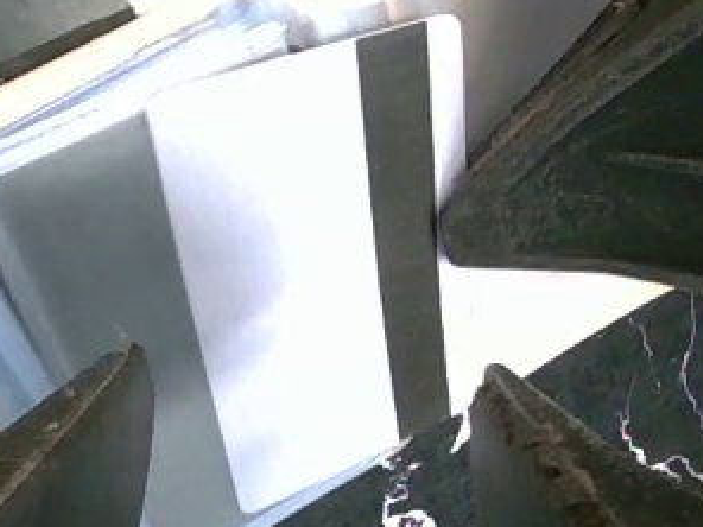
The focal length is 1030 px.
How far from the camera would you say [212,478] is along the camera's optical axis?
0.186 metres

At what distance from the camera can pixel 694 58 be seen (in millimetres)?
147

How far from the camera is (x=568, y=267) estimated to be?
0.587 ft

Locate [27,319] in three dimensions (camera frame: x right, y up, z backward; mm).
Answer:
(-51, -9, -160)

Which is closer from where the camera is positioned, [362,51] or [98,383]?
[98,383]

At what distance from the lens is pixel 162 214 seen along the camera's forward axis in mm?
163

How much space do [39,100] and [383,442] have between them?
0.094 meters

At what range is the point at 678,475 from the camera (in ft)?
0.907

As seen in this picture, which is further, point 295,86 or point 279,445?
point 279,445

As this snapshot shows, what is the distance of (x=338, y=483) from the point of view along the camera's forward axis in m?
0.204

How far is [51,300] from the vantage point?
0.523 ft

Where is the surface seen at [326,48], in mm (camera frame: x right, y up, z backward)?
(-4, 35, -167)

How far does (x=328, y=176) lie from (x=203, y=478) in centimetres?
5.9

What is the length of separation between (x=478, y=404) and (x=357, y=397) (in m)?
0.065

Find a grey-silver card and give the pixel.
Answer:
[295,281]

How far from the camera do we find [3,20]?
0.501 feet

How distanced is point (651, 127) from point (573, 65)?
0.67 inches
